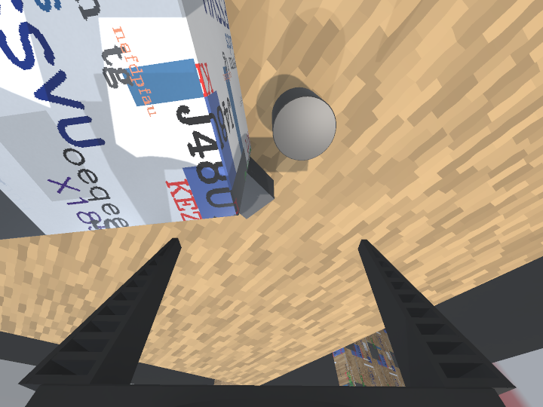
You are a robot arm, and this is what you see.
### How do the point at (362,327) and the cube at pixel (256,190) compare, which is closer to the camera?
the cube at pixel (256,190)

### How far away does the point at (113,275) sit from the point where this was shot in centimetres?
25.3 cm

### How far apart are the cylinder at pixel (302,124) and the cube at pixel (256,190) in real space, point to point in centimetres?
5.7 cm

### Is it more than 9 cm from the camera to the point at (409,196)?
yes

